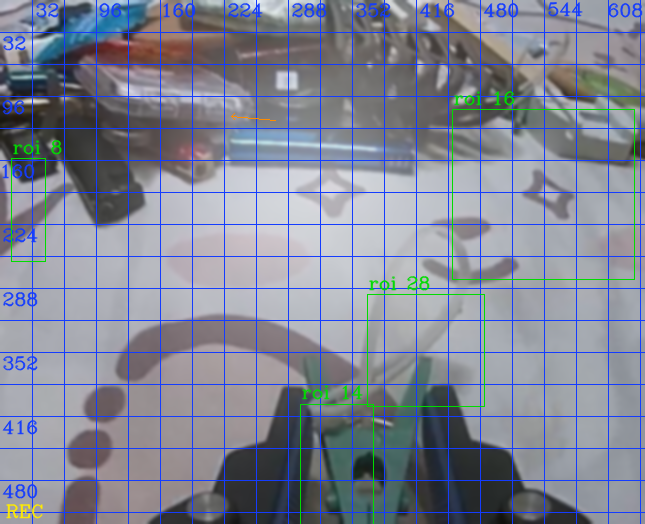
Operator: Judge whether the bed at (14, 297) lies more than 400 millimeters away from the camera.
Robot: no
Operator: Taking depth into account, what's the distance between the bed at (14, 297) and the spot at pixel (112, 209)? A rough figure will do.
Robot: Estimated: 53 millimeters.
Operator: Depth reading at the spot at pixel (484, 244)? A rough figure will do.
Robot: About 204 millimeters from the camera.
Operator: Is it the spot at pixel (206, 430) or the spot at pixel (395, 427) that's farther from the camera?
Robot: The spot at pixel (206, 430) is deeper.
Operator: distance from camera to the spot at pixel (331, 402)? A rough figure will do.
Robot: I'd say 117 millimeters.
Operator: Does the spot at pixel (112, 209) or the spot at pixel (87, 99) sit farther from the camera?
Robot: The spot at pixel (87, 99) is the more distant one.
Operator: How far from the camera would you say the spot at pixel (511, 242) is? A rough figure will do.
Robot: About 206 millimeters.
